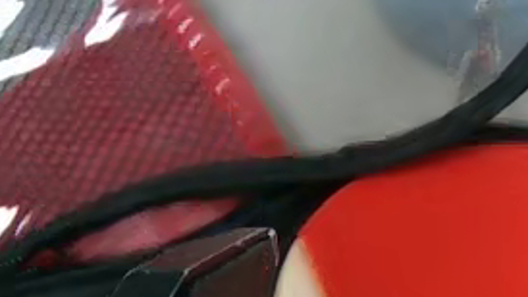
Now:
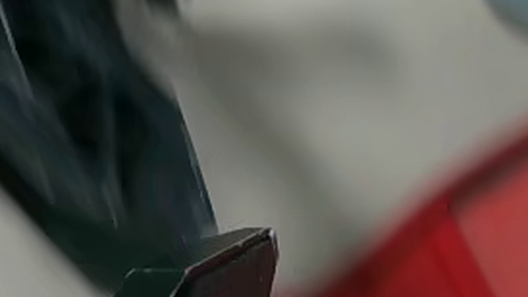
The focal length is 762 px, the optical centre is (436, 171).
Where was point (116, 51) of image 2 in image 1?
moved
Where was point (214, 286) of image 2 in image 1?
on the gripper
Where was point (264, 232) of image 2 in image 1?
on the gripper
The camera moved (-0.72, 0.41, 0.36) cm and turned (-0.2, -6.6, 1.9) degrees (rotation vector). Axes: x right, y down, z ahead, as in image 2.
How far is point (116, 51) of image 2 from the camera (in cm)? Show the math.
In image 1: it moved, so can't triangulate
Estimated depth ~ 14.7 cm
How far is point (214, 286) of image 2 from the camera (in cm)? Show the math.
In image 1: it moves with the camera, so can't triangulate
Estimated depth ~ 8.2 cm
